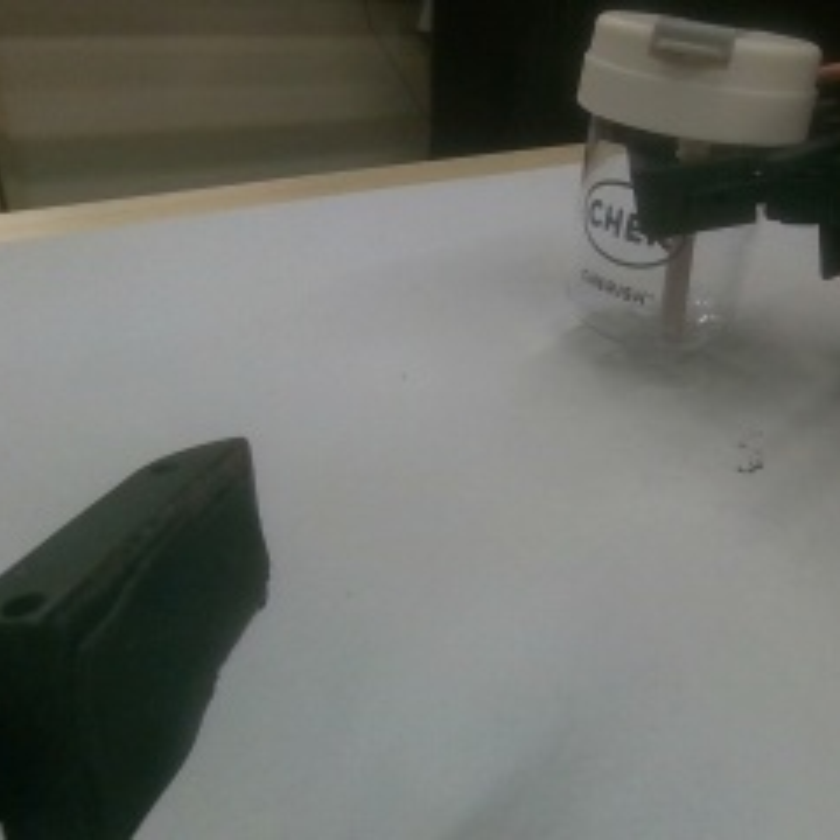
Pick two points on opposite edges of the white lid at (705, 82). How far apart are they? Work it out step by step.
Physical size ≈ 7.7 cm
Edge pixels: (586, 63), (814, 100)
Apparent size = √((814 - 586)² + (100 - 63)²) = 231 px
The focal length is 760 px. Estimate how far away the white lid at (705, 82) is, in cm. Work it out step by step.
Depth = focal length × physical size / apparent size = 760 × 7.7 / 231 = 25.3 cm
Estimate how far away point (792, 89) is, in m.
0.24
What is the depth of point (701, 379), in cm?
31.7
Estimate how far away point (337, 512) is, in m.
0.22
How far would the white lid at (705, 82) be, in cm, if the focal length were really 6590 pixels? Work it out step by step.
Depth = focal length × physical size / apparent size = 6590 × 7.7 / 231 = 219.7 cm
